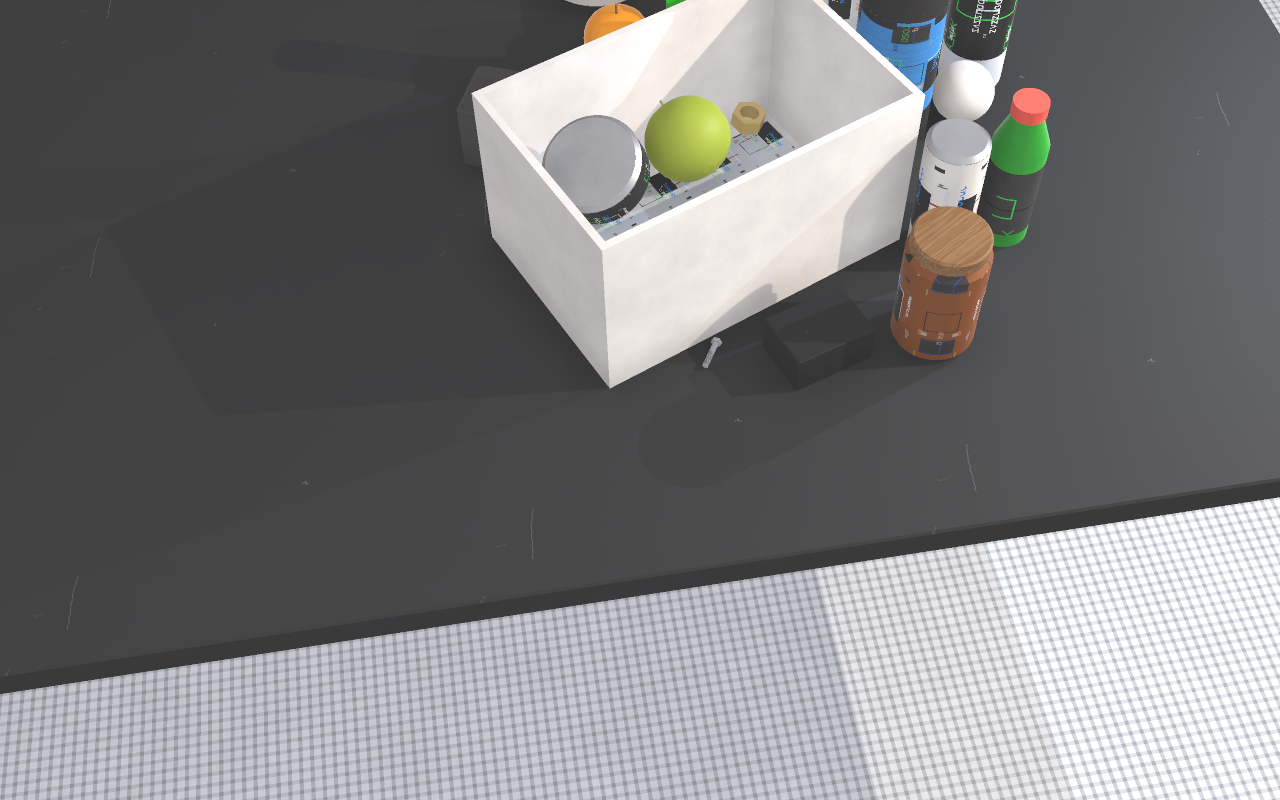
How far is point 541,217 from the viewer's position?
1197 mm

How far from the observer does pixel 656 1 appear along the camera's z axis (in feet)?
5.02

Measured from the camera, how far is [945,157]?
1.21m

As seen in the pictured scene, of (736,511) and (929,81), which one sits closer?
(736,511)

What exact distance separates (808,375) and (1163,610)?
850 mm

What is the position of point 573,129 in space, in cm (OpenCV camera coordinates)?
(-5.4, -22.1, 123.5)

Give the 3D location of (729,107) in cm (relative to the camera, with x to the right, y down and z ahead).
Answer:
(8.2, -26.9, 139.2)

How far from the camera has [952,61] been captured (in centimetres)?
142.5

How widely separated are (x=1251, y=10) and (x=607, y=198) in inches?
28.90

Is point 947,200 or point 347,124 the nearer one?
point 947,200

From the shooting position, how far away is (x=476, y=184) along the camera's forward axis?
138.4cm

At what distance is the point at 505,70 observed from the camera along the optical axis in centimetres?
146.1

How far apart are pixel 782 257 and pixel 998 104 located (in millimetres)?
330

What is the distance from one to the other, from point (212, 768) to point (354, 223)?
749 mm

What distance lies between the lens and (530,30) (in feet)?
4.94

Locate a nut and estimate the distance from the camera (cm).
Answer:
(750,112), 131.2 cm

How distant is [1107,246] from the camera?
1326mm

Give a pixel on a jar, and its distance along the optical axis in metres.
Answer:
(942, 282), 1.172 metres

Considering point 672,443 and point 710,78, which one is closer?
point 672,443
